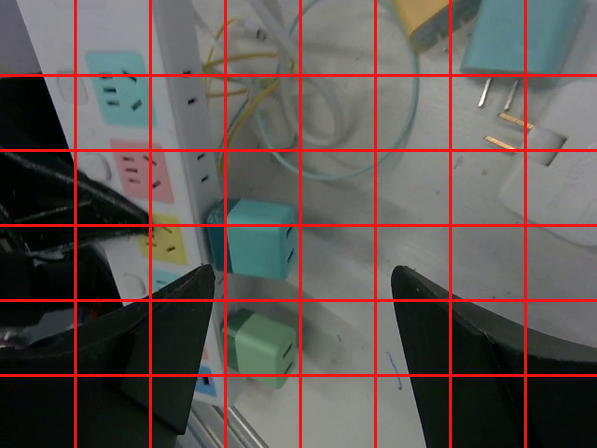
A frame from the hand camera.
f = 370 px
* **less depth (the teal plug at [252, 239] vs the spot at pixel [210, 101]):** the teal plug at [252, 239]
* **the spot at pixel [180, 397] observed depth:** 11 centimetres
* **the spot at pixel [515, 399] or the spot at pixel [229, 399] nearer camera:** the spot at pixel [515, 399]
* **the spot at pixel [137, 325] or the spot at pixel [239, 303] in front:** the spot at pixel [137, 325]
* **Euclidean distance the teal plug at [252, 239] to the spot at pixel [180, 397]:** 10 centimetres
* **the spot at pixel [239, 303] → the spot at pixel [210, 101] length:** 19 centimetres
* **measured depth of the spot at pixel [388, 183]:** 23 centimetres
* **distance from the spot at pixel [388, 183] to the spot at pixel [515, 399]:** 18 centimetres
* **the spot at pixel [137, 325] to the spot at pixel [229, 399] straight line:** 20 centimetres
